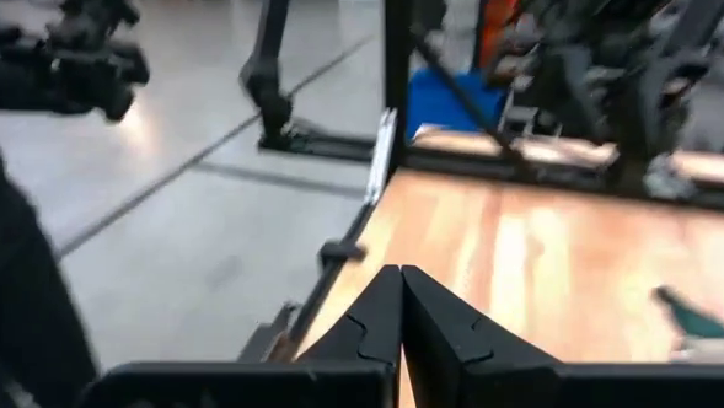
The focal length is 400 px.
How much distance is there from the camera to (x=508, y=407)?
44mm

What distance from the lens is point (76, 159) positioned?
2768 millimetres

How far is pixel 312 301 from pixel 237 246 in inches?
61.22

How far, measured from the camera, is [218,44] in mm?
4943

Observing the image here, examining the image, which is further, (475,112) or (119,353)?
(119,353)

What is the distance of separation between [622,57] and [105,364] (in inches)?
68.44

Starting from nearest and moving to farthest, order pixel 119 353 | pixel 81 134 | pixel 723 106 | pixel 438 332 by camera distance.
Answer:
pixel 438 332 → pixel 119 353 → pixel 723 106 → pixel 81 134

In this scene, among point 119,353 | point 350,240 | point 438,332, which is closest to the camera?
point 438,332

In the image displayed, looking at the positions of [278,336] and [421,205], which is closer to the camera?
[278,336]

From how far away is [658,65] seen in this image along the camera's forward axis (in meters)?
0.318

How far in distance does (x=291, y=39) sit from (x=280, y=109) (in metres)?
4.283

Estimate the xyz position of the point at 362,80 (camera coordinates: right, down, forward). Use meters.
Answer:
(0.000, -1.075, 3.488)

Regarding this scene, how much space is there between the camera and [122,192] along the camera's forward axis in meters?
2.381

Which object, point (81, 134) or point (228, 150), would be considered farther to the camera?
point (81, 134)

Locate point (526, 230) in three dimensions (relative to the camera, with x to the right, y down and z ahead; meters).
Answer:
(0.230, 0.037, 0.555)

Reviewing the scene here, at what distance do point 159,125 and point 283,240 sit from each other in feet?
6.252

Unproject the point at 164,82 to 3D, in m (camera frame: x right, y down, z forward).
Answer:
(-2.004, -1.224, 4.011)

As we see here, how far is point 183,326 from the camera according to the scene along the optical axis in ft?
5.053

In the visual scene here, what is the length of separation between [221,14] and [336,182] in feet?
14.650

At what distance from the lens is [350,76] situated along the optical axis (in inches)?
141.56

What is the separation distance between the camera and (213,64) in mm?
4348

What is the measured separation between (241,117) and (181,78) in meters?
1.368

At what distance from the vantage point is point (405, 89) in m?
0.626
